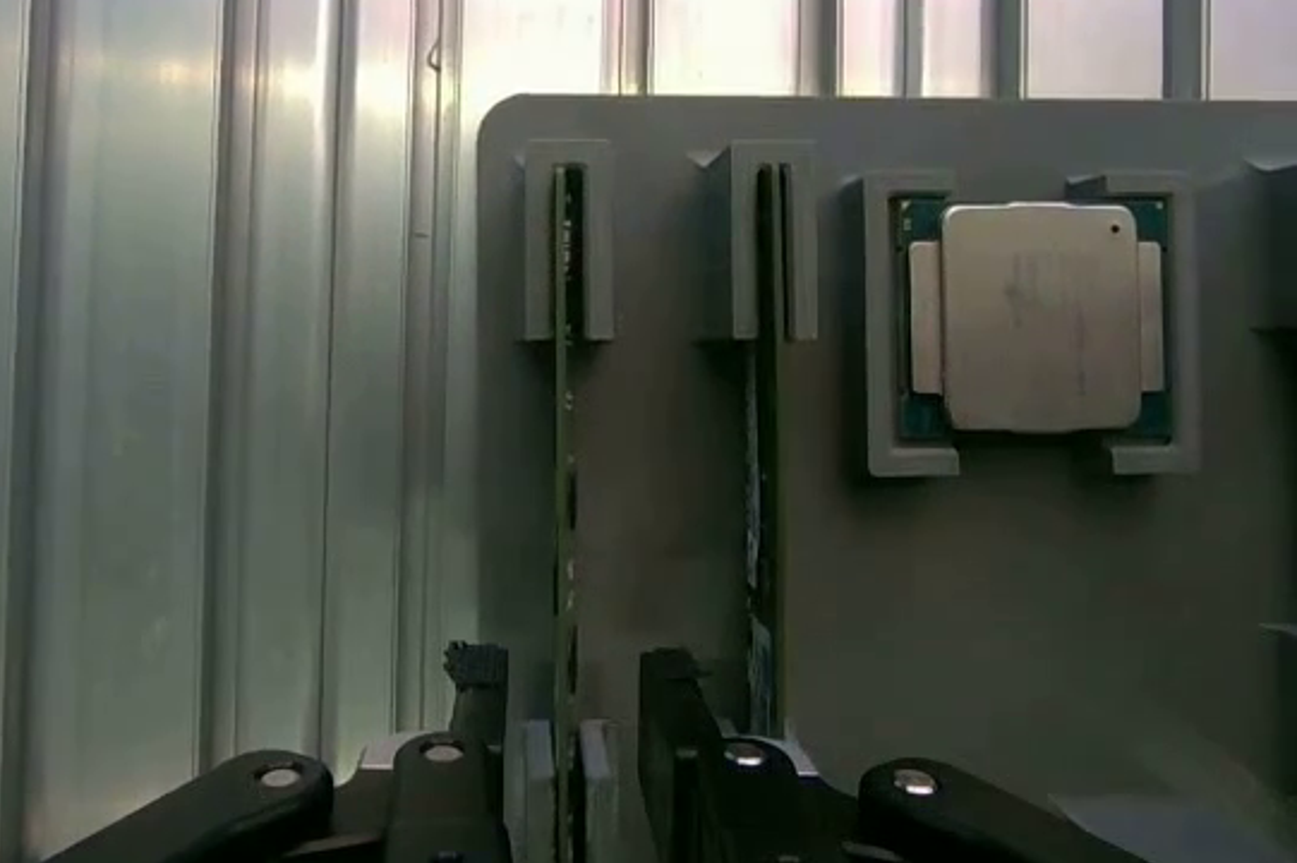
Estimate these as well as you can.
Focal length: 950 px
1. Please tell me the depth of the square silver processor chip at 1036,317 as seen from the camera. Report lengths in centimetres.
The camera is 17.5 cm from the square silver processor chip at 1036,317.
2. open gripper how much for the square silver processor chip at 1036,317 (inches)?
Probably around 1.5 in.
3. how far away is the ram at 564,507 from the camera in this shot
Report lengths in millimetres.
Around 170 mm.
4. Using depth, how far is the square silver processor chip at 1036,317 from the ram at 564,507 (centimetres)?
Roughly 9.5 cm.
